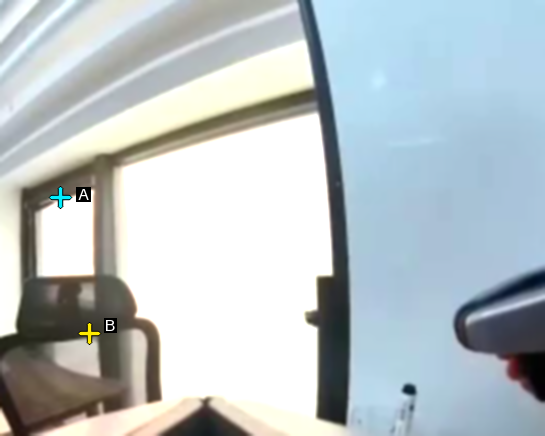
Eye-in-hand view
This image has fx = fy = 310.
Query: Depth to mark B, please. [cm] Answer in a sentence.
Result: The distance between the lens and mark B is 72 cm.
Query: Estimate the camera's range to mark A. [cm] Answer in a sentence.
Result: By my estimate, mark A is 159 cm from the camera.
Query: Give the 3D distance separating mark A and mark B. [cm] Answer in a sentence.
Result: A string stretched from mark A to mark B would measure 125 cm.
